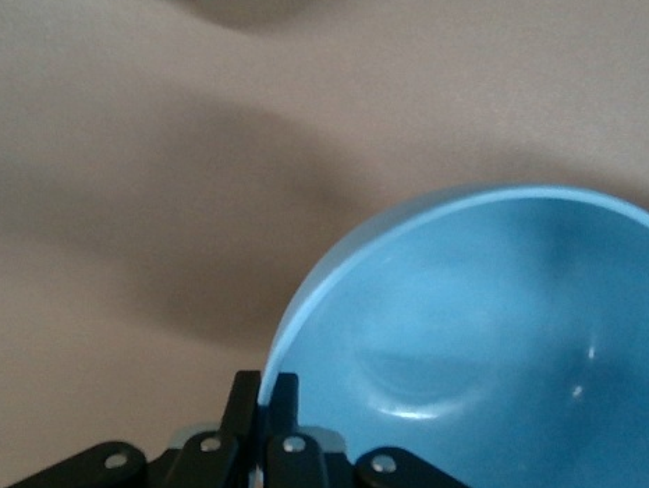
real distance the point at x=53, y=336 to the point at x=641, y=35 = 0.37 m
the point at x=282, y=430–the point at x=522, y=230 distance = 0.10 m
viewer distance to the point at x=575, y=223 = 0.16 m
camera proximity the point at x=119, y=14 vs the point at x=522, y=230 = the point at x=522, y=230
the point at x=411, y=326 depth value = 0.19 m
